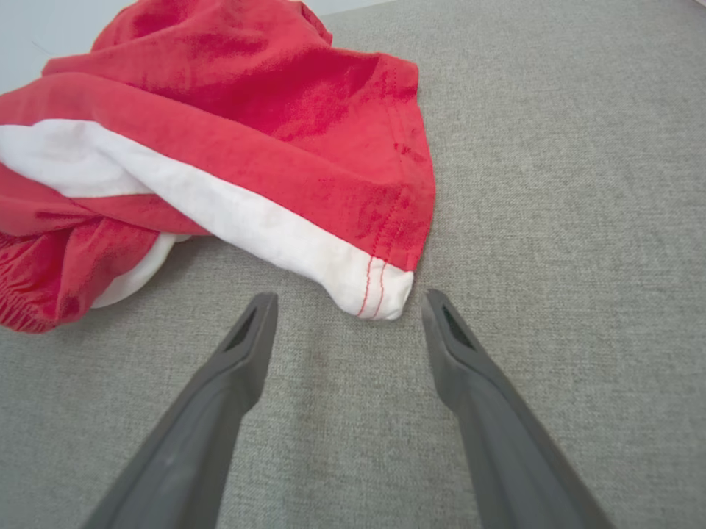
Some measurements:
**I need to know: is the spot at pixel (398, 132) over 5 inches from the camera?
[A] No
[B] Yes**
B

**Distance of the spot at pixel (108, 293) from the lens?
[A] 13.5 inches
[B] 29.5 inches
[C] 64.3 inches
[D] 6.2 inches**
D

**Answer this for the image: the spot at pixel (330, 205) closer to the camera than the spot at pixel (693, 120)?
[A] No
[B] Yes**
B

**How far is the spot at pixel (328, 474) from me, looking through this camera?
[A] 2.6 inches
[B] 7.4 inches
[C] 4.4 inches
[D] 1.6 inches**
C

**Depth to the spot at pixel (195, 255), please.
[A] 7.0 inches
[B] 17.8 inches
[C] 4.3 inches
[D] 11.1 inches**
A

